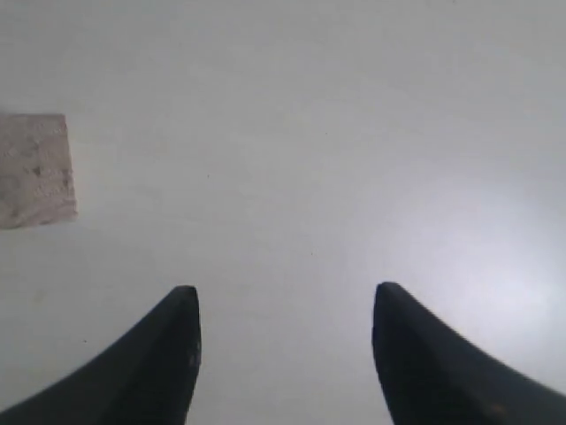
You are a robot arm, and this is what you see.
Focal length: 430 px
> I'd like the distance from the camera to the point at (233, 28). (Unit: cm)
Roughly 28.8 cm
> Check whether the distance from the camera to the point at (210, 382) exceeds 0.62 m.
Nope
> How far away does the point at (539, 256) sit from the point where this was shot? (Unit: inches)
Roughly 17.0 in
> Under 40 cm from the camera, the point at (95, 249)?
Yep
